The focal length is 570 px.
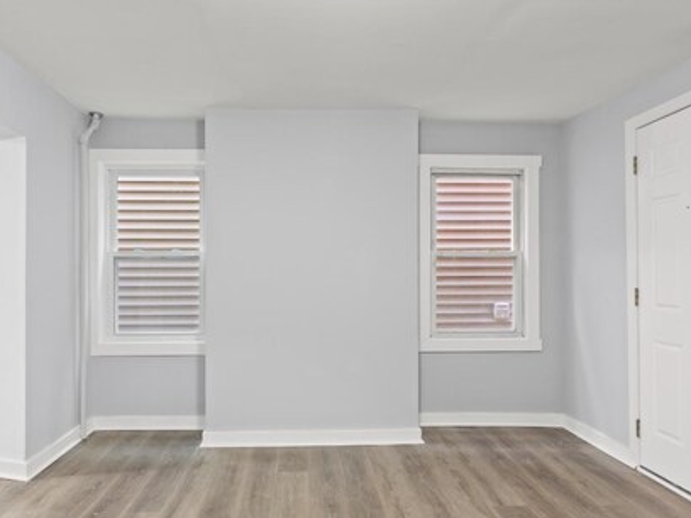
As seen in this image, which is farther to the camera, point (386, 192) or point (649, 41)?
point (386, 192)

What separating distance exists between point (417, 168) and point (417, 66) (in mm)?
1147

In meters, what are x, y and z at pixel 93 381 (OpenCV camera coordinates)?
(-2.02, 0.99, 4.51)

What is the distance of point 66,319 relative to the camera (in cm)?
409

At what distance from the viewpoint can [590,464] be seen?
3.84 m

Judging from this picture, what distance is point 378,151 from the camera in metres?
4.35

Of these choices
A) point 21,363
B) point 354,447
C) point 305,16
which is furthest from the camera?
point 354,447

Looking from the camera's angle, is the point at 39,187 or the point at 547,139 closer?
the point at 39,187

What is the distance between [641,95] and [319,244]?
2.36 m

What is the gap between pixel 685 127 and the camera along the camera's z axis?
3405 mm

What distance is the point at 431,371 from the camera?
473cm

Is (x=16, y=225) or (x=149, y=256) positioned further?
(x=149, y=256)

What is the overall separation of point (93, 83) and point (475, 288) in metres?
3.28

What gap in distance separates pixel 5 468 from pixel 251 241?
2156 mm

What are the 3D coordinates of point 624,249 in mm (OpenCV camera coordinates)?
(1879, -61, 3961)

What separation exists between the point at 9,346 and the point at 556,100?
402 centimetres

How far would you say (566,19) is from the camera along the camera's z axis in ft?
9.31

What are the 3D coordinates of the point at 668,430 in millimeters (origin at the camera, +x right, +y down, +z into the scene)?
(1952, 1044, 3540)

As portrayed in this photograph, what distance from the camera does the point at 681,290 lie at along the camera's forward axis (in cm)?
343

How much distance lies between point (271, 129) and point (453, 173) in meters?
1.57

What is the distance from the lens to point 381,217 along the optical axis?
4.34 m

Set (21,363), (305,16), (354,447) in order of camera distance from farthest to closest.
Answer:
(354,447) > (21,363) > (305,16)

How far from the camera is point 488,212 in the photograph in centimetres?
490
